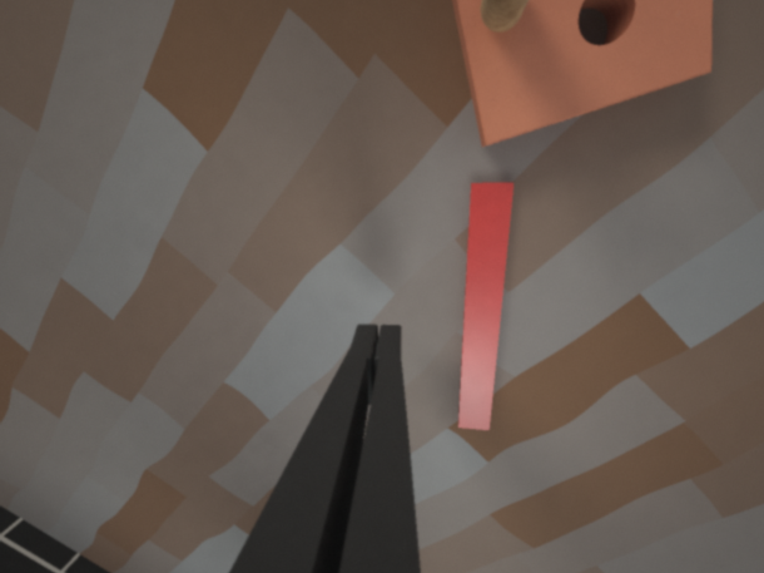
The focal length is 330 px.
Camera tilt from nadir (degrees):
24
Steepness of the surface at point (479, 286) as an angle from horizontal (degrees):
0
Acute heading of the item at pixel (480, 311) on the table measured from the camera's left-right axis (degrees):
87
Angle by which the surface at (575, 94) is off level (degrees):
0
